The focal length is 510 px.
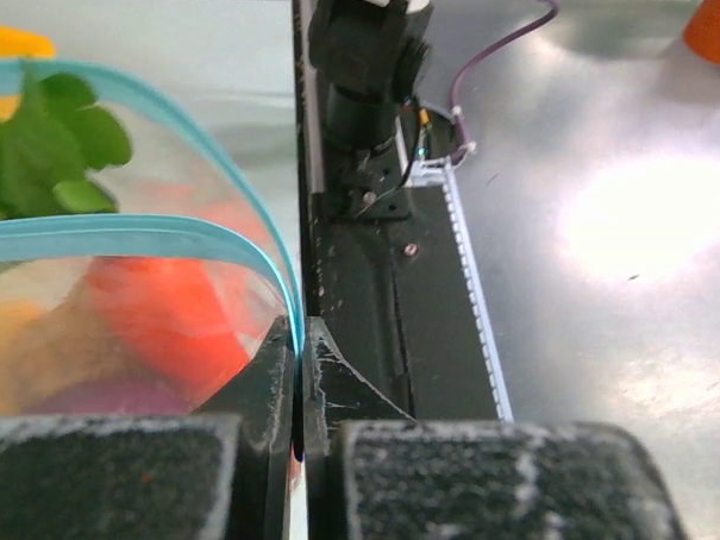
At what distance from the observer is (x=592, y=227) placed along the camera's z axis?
0.468m

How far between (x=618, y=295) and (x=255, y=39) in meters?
0.437

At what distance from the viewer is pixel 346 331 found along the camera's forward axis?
15.00 inches

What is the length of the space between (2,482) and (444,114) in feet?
1.719

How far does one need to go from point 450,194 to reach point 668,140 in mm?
249

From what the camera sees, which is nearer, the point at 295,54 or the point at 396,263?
the point at 396,263

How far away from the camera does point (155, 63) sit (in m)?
0.508

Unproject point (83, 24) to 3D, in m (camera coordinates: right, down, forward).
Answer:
(-0.303, -0.271, 0.528)

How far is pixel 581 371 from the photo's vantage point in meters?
0.393

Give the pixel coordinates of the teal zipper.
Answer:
[37, 233]

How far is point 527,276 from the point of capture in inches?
16.96

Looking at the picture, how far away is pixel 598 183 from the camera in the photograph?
49.8 centimetres

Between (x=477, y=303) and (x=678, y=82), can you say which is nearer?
(x=477, y=303)

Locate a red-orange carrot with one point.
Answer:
(157, 318)

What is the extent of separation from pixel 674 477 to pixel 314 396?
0.365 m

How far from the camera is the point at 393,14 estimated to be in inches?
13.58

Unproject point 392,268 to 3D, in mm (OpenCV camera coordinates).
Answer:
(24, -2, 414)

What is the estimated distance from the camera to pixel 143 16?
54.7 centimetres

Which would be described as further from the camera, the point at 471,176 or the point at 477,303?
the point at 471,176
